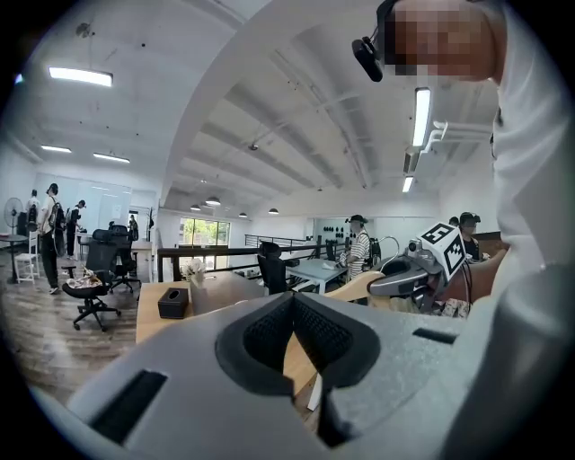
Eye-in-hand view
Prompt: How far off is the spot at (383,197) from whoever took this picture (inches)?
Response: 185.3 in

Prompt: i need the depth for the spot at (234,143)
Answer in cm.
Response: 328.6 cm

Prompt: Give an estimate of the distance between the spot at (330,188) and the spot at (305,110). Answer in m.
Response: 4.093 m

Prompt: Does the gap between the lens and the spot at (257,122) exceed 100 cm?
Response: yes

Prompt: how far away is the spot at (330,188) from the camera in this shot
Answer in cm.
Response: 590.6 cm

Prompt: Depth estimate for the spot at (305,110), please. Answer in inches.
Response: 84.9 in

